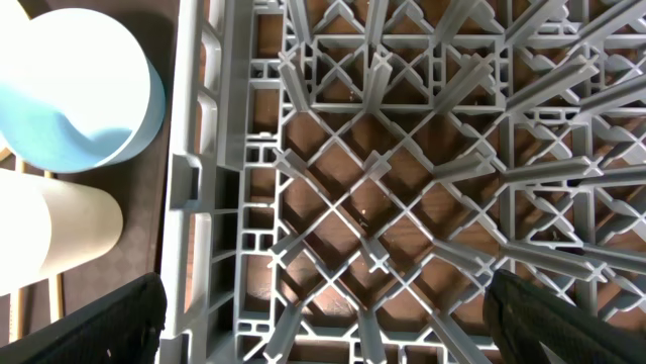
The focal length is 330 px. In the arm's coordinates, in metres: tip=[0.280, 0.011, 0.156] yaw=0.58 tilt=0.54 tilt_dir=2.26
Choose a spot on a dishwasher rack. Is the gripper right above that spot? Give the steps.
Dishwasher rack: at (207, 152)
Where the gripper would land: (334, 247)
Error right in the image ≈ -0.078 m
Error up in the image ≈ 0.064 m
Image right, in the arm's axes = (cos(yaw), sin(yaw)) = (cos(0.58), sin(0.58)) = (0.836, 0.548)
Image up, in the arm's axes = (-sin(yaw), cos(yaw)) = (-0.548, 0.836)
Move = error right × image right + error up × image up = -0.078 × (0.836, 0.548) + 0.064 × (-0.548, 0.836) = (-0.100, 0.011) m
Target = tip + move = (0.280, 0.011) + (-0.100, 0.011) = (0.180, 0.022) m
Length of the move = √((-0.100)² + 0.011²) = 0.101 m
Lined up (within 0.02 m)? 0.101 ≥ 0.02, so no
